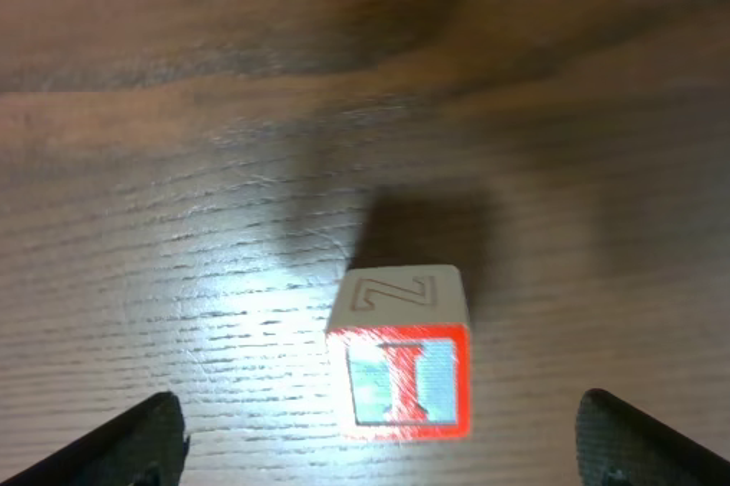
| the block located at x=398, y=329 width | 3 cm |
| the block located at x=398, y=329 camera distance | 9 cm |
